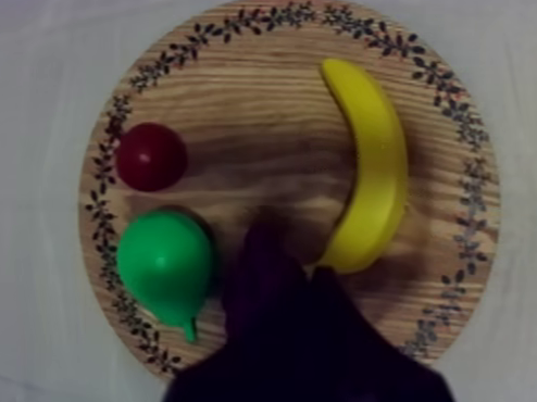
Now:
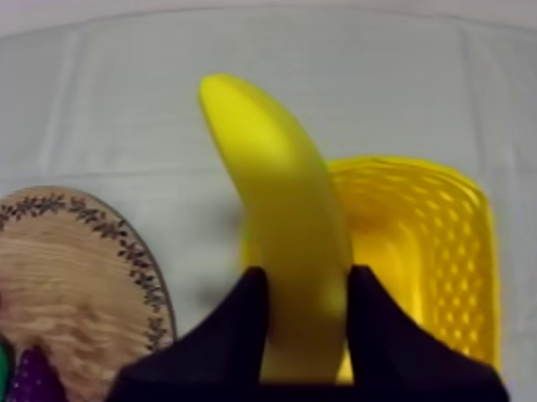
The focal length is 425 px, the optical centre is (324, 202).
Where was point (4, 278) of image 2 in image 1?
[199, 127]
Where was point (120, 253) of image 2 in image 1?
[416, 75]
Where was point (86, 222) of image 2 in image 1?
[354, 36]
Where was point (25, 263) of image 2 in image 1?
[240, 100]
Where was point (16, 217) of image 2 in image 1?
[223, 38]
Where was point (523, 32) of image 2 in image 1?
out of view
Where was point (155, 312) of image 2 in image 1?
[473, 151]
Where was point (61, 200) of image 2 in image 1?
[307, 10]
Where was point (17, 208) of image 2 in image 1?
[225, 25]
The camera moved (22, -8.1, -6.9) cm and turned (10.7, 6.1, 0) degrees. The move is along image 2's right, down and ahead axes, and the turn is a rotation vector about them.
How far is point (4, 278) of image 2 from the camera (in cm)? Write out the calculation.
Match in image 1: (199, 127)
Lens distortion: too large to triangulate
Depth ≈ 34.9 cm
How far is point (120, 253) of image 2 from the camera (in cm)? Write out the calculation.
Match in image 1: (416, 75)
Lens distortion: too large to triangulate
Depth ≈ 35.8 cm
